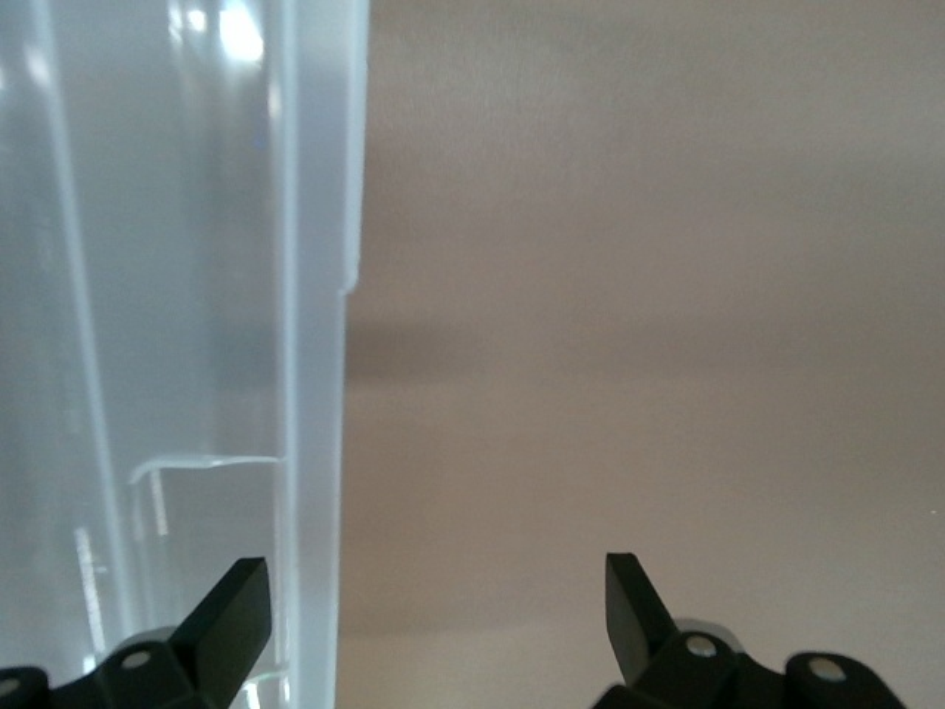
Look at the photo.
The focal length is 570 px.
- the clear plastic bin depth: 28.2 centimetres
